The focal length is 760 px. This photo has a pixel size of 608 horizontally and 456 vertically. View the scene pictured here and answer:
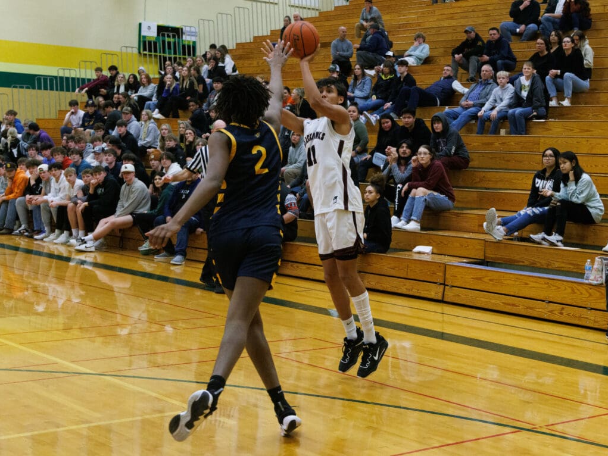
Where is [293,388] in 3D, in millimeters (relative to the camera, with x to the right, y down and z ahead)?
(-65, 979, 4613)

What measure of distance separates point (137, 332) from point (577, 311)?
386cm

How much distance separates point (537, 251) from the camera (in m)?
7.71

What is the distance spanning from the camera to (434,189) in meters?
9.15

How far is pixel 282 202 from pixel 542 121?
396cm

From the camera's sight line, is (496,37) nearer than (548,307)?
No

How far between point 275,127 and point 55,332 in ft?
10.3

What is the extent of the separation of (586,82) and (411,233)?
154 inches

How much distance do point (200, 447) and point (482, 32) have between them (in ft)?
39.9

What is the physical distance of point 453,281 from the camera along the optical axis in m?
7.71

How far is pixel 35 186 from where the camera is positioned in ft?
43.8

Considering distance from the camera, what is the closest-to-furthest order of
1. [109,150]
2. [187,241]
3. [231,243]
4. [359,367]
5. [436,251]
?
[231,243] → [359,367] → [436,251] → [187,241] → [109,150]

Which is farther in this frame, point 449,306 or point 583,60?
point 583,60

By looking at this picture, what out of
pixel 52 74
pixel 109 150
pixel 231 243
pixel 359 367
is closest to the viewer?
pixel 231 243

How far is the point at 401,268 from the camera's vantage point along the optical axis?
812cm

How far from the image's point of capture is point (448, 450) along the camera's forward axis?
3.59 metres

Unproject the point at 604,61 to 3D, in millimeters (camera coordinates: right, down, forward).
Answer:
(4488, -2484, 11287)

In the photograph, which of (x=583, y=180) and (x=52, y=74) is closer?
(x=583, y=180)

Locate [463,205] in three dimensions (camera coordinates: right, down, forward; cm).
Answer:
(204, -29, 969)

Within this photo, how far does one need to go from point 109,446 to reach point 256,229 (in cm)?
122

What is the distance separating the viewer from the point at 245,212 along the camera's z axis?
3.54 m

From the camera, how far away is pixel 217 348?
18.3 feet
